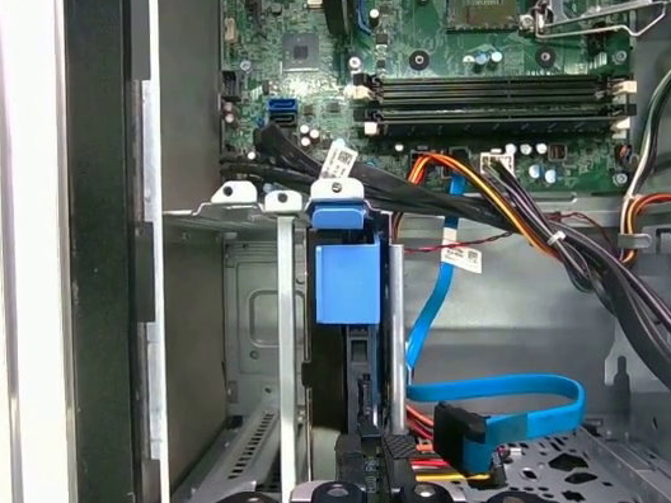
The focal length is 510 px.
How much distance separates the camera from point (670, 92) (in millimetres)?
290

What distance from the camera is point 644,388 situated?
0.257m

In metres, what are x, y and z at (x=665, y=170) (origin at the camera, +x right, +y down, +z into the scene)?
(0.201, -0.049, 0.304)

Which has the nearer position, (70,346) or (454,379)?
(70,346)

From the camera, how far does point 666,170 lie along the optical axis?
0.304 meters

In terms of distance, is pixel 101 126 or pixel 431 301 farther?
pixel 431 301

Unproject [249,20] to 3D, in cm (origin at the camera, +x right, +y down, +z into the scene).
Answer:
(-5.2, -14.1, 31.0)

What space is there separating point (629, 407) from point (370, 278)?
0.239 metres

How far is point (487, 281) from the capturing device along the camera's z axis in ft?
1.050

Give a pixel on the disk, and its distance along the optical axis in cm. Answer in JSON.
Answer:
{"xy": [346, 281], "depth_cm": 16.7}

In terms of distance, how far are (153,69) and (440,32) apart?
20.2cm

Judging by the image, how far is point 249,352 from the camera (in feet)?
1.054

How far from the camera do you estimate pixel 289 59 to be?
30.9 centimetres

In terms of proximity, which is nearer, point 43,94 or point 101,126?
point 101,126

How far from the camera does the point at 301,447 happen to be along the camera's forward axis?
0.567 ft

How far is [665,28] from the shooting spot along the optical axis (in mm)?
294

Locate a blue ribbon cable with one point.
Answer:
[552, 421]

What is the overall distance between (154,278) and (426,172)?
171 millimetres

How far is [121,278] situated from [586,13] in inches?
11.53
